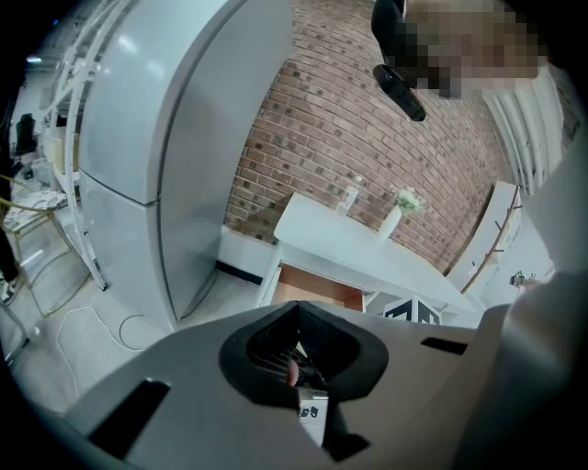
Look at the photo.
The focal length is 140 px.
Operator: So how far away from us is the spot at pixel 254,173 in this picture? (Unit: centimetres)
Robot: About 73.4 cm
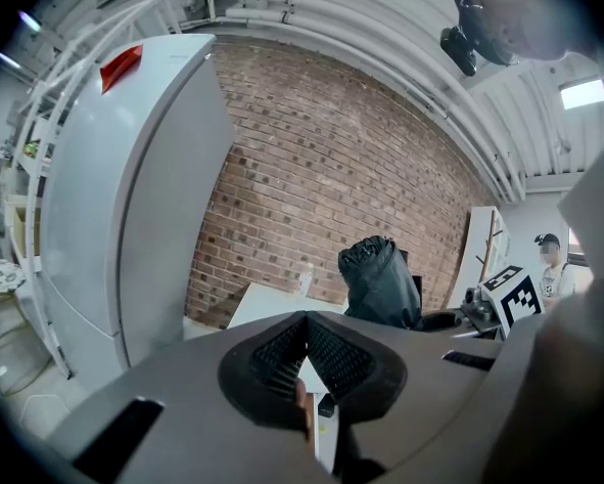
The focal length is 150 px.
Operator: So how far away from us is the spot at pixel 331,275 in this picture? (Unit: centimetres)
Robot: About 92.9 cm
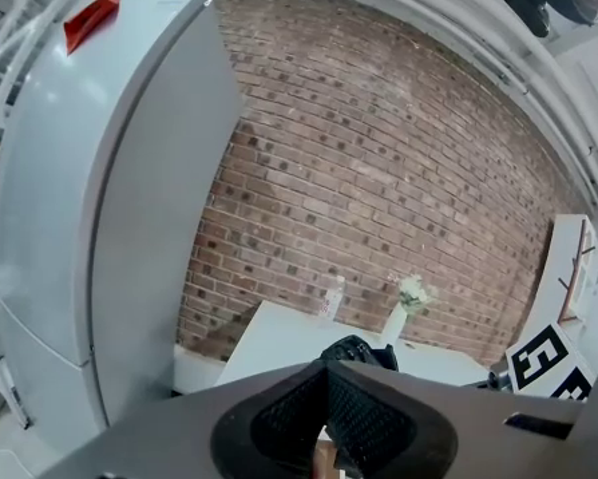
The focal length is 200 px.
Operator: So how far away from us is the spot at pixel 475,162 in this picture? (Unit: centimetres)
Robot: About 86.5 cm
